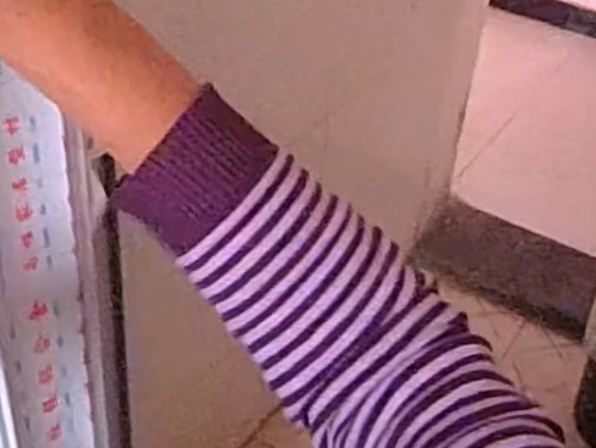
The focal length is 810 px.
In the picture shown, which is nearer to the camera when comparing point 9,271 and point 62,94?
point 62,94

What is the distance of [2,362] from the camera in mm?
500

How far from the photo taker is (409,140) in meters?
1.739

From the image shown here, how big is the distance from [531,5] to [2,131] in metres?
2.554

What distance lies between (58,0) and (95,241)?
202mm

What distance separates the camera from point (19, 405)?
53.6 cm

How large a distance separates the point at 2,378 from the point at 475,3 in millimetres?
1283

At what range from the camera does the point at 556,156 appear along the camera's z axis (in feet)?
7.515

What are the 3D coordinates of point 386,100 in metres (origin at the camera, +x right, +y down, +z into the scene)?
(0.197, -0.275, 1.779)

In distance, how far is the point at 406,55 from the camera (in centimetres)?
172.3

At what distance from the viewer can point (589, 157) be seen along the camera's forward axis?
2.247 m

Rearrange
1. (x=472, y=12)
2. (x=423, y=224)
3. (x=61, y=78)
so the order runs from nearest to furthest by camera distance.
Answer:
(x=61, y=78)
(x=472, y=12)
(x=423, y=224)

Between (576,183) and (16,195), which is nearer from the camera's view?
(16,195)

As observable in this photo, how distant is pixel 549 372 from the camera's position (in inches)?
58.38

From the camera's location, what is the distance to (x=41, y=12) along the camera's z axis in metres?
0.332

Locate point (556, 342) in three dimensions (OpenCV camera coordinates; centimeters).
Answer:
(47.1, 21.4, 147.7)

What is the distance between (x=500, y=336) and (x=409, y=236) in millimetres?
343

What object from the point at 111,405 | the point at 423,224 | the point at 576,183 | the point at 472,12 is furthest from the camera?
the point at 576,183

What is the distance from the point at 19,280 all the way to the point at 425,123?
1329mm

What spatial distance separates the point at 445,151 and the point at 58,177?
1308mm

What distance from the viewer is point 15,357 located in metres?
0.510

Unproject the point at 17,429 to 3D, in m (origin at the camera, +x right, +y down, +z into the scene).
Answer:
(-0.177, 0.130, 0.537)
